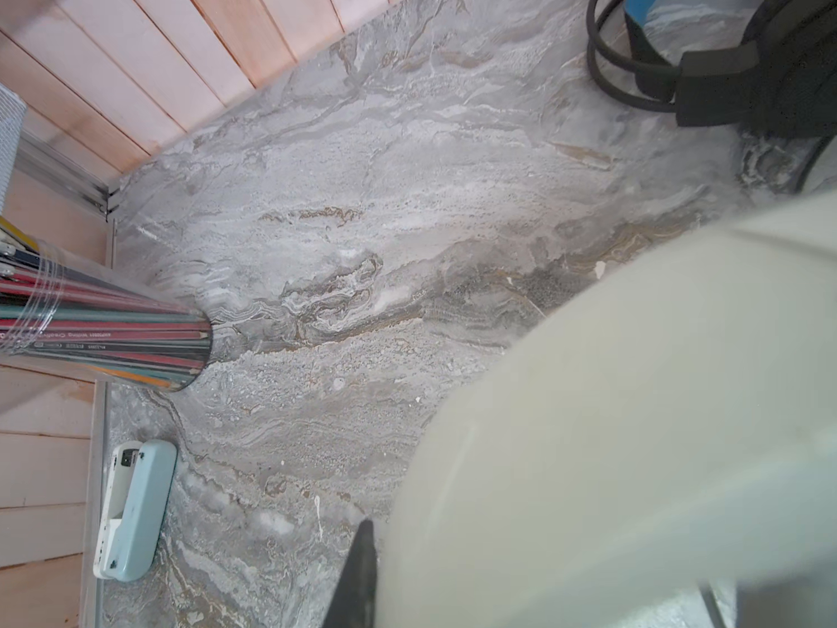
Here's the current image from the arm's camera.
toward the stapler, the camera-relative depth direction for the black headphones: farther
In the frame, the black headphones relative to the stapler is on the right.
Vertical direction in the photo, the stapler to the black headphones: up.
